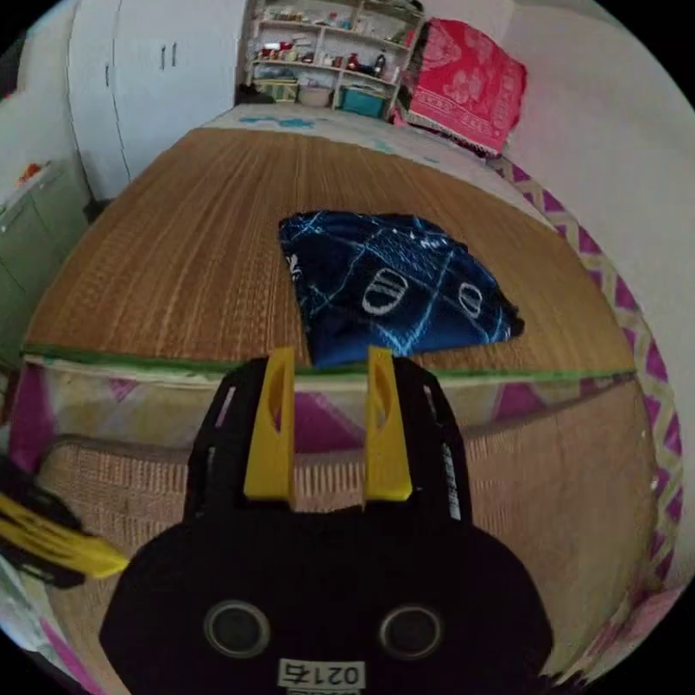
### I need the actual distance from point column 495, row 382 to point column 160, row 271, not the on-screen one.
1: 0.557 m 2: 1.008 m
1: 0.557 m

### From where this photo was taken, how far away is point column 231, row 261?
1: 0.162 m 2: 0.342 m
2: 0.342 m

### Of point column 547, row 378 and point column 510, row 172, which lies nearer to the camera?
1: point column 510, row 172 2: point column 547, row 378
2: point column 547, row 378

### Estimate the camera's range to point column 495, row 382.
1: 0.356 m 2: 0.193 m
1: 0.356 m

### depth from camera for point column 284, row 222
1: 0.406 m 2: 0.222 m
1: 0.406 m

